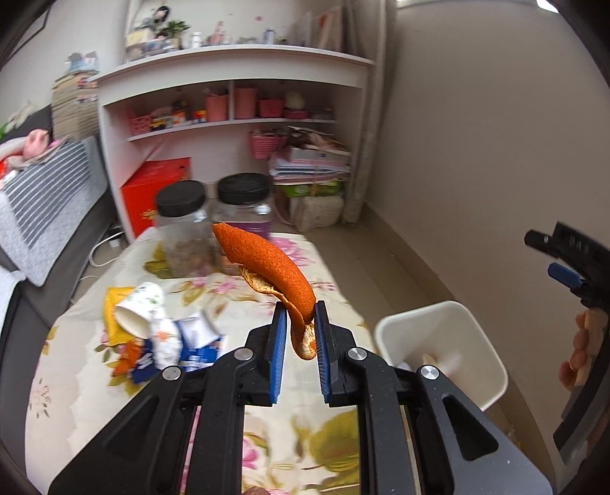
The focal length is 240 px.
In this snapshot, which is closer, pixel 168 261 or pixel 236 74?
pixel 168 261

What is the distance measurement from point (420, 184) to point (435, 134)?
0.196m

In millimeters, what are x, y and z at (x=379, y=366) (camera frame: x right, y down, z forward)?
(26, 38, 67)

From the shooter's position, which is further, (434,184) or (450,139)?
(434,184)

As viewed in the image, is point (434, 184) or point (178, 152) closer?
point (434, 184)

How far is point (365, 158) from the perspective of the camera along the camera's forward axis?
86.3cm

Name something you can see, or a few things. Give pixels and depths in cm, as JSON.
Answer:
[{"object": "white bin", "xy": [476, 342], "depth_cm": 33.1}]

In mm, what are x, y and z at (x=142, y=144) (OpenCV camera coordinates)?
(-782, -529, 876)

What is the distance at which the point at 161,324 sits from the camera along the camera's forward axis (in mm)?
242

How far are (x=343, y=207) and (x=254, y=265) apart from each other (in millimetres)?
948

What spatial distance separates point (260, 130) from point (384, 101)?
2.035ft

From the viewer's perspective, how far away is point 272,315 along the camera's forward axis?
360 millimetres

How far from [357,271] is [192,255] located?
0.612 metres

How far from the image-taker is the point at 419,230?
0.783m

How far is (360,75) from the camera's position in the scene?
2.230ft

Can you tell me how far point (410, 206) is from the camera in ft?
2.658

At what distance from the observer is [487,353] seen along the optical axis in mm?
300

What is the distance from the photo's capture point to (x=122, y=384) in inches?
8.83
